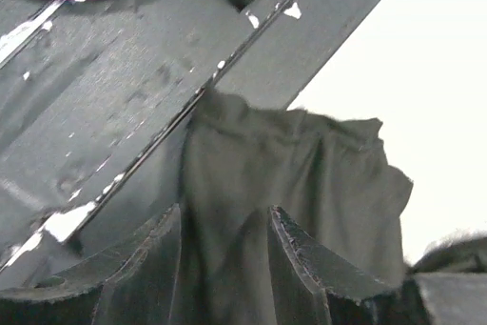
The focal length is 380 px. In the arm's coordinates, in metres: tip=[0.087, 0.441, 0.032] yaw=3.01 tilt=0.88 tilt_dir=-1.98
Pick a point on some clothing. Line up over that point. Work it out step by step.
Clothing: at (304, 170)
Where the gripper would land: (210, 206)
Offset right in the picture ≈ 0.046 m
Offset up in the picture ≈ 0.015 m
Picture right, in the arm's axes = (cos(yaw), sin(yaw)) = (cos(3.01), sin(3.01)) = (-0.991, 0.131)
Picture up, in the arm's axes = (-sin(yaw), cos(yaw)) = (-0.131, -0.991)
Move = offset right · picture right + offset up · picture up = 0.046 · (-0.991, 0.131) + 0.015 · (-0.131, -0.991) = (-0.048, -0.009) m
Target = tip + move = (0.087, 0.441) + (-0.048, -0.009) = (0.039, 0.432) m
Distance to move = √((-0.048)² + (-0.009)²) = 0.049 m
Lined up before the move (within 0.02 m)? 0.049 ≥ 0.02, so no
